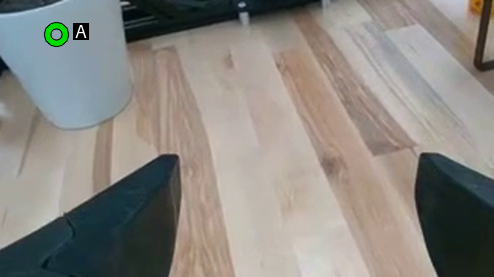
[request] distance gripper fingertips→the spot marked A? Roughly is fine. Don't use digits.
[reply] thirty-eight centimetres
